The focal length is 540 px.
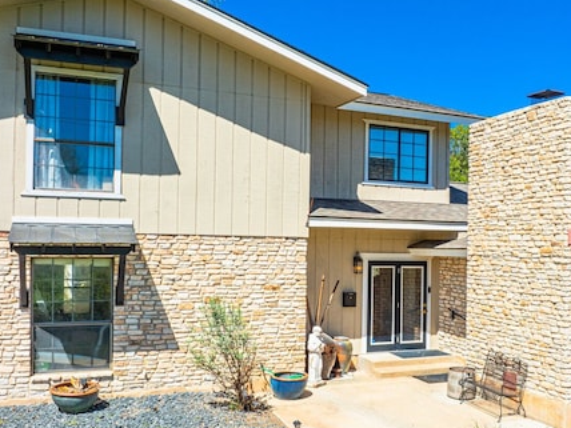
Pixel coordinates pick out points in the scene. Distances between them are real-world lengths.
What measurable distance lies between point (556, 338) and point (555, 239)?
1612 millimetres

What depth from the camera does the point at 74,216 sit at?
9.59 m

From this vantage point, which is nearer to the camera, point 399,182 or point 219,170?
point 219,170

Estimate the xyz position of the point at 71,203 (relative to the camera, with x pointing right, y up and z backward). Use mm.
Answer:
(-3668, 176, -9597)

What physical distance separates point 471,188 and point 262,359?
5440mm

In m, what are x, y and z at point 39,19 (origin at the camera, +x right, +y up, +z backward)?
(-4.18, 3.32, -9.67)

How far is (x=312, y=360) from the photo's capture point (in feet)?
35.8

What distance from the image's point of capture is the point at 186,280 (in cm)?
1013

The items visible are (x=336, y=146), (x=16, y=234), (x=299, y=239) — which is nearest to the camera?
(x=16, y=234)

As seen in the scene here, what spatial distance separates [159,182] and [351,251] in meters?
4.79

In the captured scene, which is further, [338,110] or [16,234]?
[338,110]

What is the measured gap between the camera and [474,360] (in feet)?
33.8

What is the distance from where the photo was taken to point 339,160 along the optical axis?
1283 cm

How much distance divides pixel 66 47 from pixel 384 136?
730 cm

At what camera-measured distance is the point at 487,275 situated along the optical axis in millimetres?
10172

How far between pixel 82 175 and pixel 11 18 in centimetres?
283

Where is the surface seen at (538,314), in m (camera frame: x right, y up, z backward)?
(4.31, -1.70, -8.74)

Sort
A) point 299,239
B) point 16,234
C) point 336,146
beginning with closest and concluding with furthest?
1. point 16,234
2. point 299,239
3. point 336,146

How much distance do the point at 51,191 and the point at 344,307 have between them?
21.5ft

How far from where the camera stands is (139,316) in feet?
32.4

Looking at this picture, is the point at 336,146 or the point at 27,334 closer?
the point at 27,334

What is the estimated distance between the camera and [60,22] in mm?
9748

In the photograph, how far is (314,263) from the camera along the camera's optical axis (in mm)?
12131
